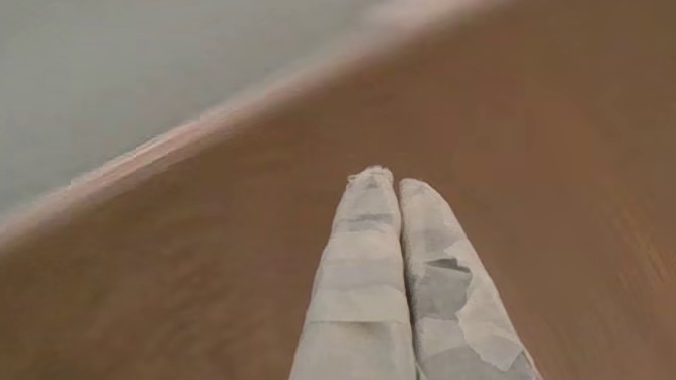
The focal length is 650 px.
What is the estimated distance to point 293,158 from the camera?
886 millimetres

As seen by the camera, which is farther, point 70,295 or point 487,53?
point 487,53

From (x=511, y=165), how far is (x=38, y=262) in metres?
0.652

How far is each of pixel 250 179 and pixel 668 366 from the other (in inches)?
25.14

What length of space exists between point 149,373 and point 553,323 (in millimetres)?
548

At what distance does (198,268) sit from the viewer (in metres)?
0.831

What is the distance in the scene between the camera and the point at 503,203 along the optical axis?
930mm

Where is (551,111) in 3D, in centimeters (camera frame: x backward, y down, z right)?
(-97.8, -11.6, 31.9)

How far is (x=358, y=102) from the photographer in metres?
0.916

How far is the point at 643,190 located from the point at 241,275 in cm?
61.0

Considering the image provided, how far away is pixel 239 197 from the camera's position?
0.862 metres

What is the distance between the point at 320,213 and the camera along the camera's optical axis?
2.861ft

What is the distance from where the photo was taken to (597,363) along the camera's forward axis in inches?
35.04

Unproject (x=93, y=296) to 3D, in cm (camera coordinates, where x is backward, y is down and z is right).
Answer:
(-80.2, 13.5, -30.6)

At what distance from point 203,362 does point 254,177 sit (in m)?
0.250

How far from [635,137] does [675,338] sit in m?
0.303

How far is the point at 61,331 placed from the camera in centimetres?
78.6

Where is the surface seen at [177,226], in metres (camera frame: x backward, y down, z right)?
(-0.840, 0.049, -0.208)

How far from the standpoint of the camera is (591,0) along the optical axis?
1.035 m
